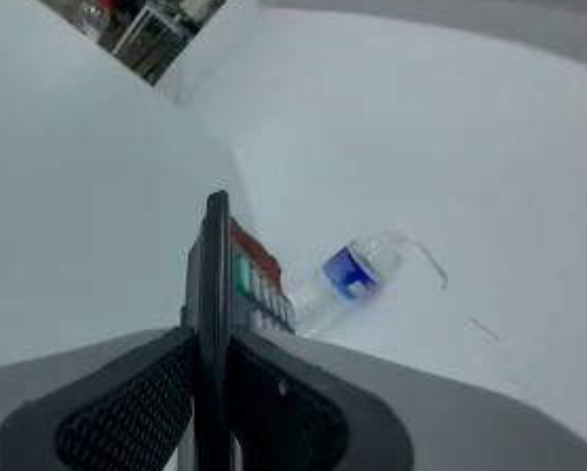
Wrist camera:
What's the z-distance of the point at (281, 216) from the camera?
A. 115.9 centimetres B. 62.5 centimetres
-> B
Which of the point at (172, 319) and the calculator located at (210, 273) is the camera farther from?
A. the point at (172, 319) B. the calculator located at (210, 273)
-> A
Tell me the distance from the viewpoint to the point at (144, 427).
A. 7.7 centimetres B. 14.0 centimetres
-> A
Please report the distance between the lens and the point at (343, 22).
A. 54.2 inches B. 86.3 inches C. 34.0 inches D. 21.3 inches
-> C
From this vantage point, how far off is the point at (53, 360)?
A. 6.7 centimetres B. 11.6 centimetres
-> A
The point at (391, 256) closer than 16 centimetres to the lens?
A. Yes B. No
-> B
